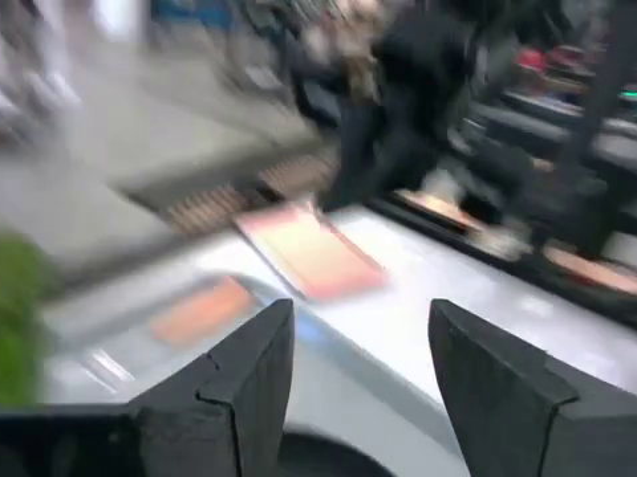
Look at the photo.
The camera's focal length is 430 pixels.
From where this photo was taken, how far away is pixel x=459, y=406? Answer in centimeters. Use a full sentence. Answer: Pixel x=459, y=406 sits 8.7 centimeters from the camera.
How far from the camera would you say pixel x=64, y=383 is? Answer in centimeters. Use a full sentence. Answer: Along the camera's viewing axis, pixel x=64, y=383 is 35.8 centimeters out.
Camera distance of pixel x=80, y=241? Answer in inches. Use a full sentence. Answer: The estimated depth of pixel x=80, y=241 from the camera is 75.4 inches.
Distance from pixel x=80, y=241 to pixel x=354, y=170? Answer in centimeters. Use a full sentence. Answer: The segment joining pixel x=354, y=170 and pixel x=80, y=241 has a length of 195.8 centimeters.
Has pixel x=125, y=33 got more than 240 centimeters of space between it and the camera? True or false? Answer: True.
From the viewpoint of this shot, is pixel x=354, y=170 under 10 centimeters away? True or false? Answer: False.
